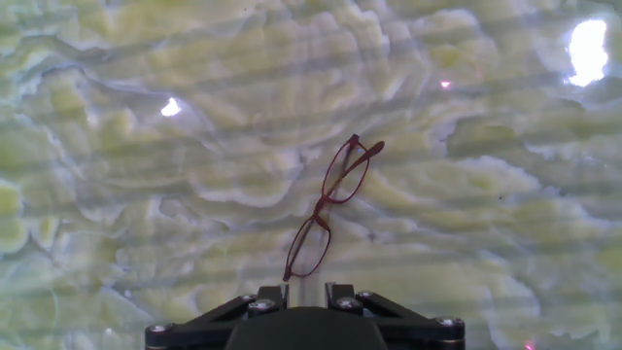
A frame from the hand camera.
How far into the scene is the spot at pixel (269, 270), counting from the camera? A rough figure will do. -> I'd estimate 15 inches.
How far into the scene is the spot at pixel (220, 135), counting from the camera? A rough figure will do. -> I'd estimate 14 inches.
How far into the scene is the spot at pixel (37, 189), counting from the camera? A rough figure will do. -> I'd estimate 16 inches.
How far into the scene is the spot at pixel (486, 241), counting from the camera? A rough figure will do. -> I'd estimate 13 inches.
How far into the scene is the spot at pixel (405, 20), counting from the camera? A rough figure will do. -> I'd estimate 12 inches.
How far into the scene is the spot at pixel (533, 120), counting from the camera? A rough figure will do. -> I'd estimate 12 inches.
